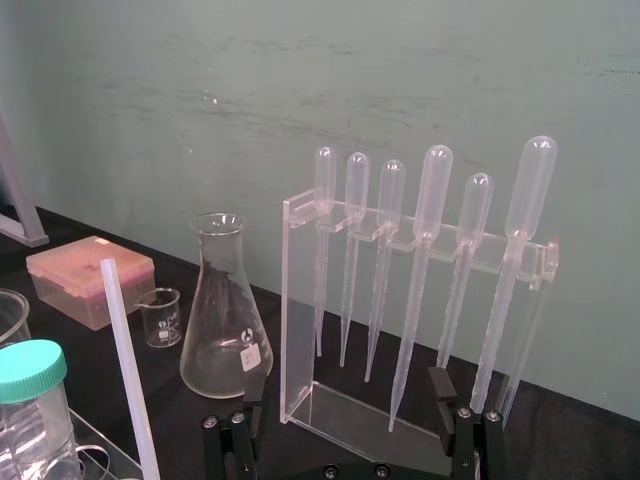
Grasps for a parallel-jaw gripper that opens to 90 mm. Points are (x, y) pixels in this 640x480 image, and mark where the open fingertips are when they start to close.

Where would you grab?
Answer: [[129, 328], [192, 315]]

